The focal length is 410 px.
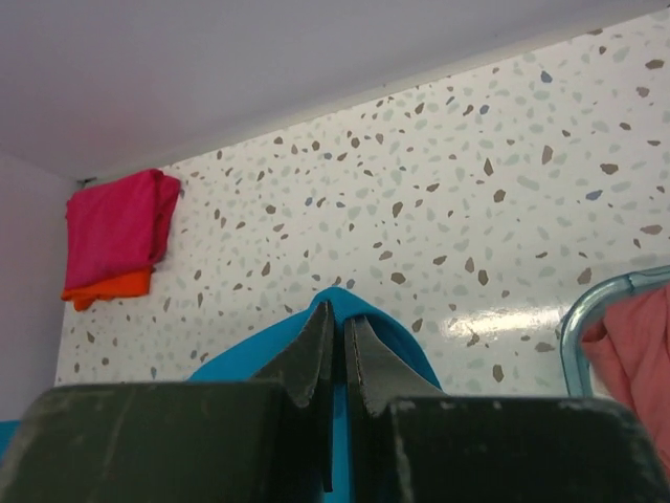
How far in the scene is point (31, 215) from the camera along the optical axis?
83.4 cm

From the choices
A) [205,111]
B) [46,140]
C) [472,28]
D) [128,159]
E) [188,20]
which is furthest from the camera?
[128,159]

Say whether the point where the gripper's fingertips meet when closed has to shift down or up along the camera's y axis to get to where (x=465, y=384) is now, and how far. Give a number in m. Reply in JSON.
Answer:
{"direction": "down", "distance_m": 0.138}

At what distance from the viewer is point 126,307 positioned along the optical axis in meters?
0.763

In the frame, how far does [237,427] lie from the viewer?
0.031 metres

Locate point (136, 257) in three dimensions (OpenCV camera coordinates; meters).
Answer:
(-0.356, -0.001, 0.704)

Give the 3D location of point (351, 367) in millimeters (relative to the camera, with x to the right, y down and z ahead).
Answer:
(2, 23, 86)

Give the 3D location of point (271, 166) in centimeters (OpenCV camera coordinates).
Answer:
(-12.4, -15.8, 71.0)

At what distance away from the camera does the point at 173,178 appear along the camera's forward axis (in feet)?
2.546

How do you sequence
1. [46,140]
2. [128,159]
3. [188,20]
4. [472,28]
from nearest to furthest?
[188,20]
[472,28]
[46,140]
[128,159]

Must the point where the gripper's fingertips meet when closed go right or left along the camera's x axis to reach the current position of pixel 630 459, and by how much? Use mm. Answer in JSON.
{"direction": "right", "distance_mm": 22}

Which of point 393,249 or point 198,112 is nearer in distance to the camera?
point 393,249

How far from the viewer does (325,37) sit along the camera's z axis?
57.6 centimetres

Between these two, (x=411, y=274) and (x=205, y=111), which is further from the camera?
(x=205, y=111)

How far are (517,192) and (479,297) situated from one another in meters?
0.148

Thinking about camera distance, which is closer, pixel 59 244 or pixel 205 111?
pixel 205 111

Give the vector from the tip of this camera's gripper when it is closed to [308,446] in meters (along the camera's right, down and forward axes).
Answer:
(-0.003, 0.006, -0.098)

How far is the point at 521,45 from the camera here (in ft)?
1.930

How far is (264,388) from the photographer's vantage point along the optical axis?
0.113 ft

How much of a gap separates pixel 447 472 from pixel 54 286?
1021mm

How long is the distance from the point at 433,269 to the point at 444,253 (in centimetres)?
2.7

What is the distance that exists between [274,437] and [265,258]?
0.643 meters

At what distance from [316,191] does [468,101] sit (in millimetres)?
264

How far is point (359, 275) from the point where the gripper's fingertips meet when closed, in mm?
449

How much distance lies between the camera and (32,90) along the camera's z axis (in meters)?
0.641

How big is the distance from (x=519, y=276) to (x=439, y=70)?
0.339 m

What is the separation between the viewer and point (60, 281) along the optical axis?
86.1 centimetres
